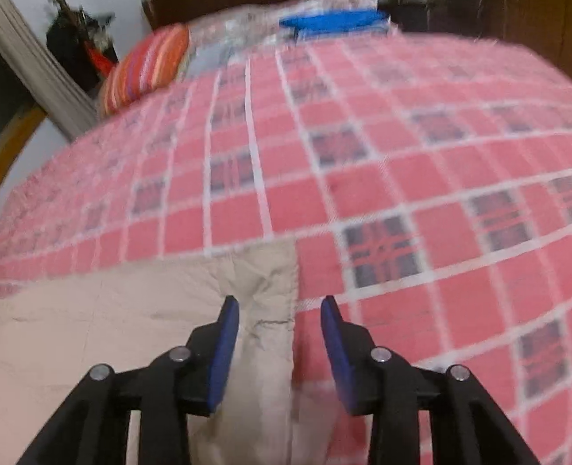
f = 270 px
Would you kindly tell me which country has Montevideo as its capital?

Montevideo is the capital of Uruguay.

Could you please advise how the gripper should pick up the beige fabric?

Pinch an edge gently, then lift slowly.

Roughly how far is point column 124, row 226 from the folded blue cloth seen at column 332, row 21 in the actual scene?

136.2 cm.

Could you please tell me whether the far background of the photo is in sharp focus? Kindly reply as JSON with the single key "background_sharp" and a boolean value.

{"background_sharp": false}

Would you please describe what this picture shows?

Two black gripper fingers are held over a beige piece of fabric lying on a red and white checked cloth, with a few blurry items in the background.

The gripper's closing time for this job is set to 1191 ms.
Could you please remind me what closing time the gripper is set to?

The gripper's closing time is set to 1191 ms.

